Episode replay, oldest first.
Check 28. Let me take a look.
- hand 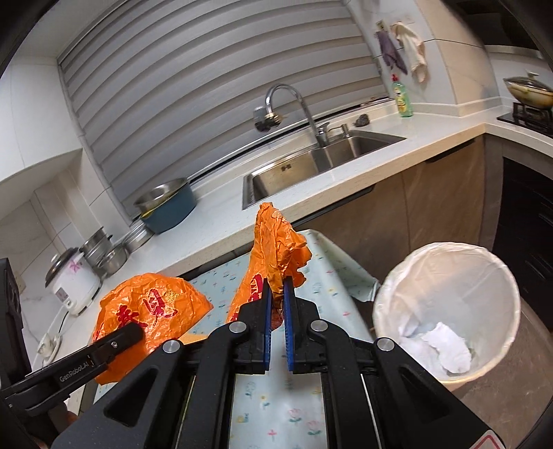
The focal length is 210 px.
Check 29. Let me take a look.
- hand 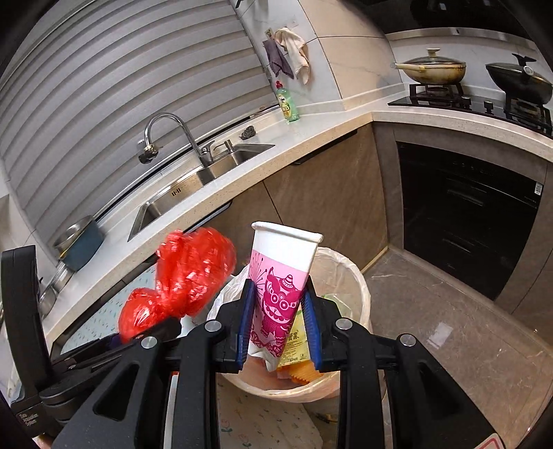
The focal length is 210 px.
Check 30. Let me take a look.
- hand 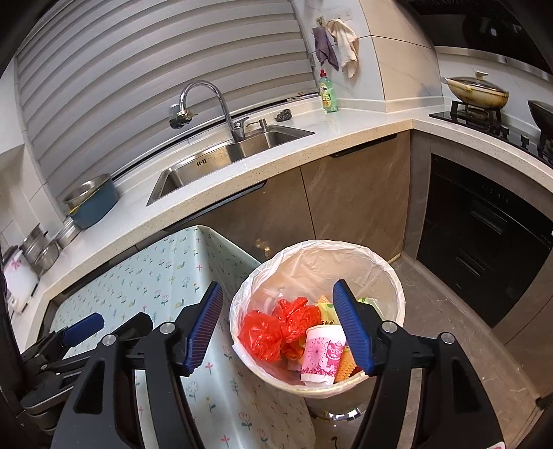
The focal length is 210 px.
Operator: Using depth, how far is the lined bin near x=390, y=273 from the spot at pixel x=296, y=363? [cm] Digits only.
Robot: 20.4
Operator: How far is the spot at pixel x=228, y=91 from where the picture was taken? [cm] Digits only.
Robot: 88.4
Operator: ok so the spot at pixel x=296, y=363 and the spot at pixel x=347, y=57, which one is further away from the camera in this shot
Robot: spot at pixel x=347, y=57
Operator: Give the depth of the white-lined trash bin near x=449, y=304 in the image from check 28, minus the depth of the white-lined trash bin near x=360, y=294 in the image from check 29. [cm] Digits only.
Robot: 6.5
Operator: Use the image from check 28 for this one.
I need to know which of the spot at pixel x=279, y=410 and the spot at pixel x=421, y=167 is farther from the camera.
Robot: spot at pixel x=421, y=167
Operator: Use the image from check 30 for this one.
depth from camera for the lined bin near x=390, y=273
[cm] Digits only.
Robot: 27.3
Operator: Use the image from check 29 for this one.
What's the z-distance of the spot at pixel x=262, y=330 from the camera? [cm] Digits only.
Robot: 11.2
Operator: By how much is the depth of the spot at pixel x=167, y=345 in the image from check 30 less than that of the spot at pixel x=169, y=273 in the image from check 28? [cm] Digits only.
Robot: 47.0
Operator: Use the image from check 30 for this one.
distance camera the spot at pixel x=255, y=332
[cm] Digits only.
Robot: 27.2
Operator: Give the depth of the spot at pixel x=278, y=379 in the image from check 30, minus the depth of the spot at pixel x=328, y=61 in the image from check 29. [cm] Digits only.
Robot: -42.9
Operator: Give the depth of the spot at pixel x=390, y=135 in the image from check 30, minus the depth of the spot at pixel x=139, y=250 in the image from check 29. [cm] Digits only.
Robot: 14.5
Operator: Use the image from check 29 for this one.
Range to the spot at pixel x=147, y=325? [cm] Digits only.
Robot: 14.2
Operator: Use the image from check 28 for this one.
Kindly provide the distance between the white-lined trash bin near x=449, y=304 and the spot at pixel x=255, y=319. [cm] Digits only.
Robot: 46.7
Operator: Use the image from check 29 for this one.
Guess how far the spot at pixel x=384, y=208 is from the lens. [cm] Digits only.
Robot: 94.4
